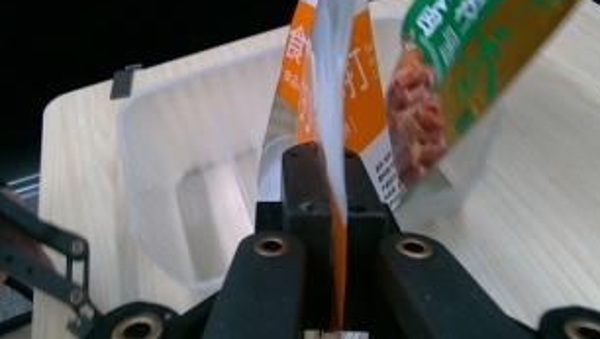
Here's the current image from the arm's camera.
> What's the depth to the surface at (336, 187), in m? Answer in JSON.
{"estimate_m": 0.08}
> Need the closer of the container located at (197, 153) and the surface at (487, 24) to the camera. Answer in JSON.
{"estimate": "surface at (487, 24)"}
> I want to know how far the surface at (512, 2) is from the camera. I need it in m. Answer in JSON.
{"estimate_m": 0.21}
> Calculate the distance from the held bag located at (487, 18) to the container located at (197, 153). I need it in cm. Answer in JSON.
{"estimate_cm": 24}
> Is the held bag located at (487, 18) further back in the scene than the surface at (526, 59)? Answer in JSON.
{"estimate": true}
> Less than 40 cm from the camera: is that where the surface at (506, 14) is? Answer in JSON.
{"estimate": true}
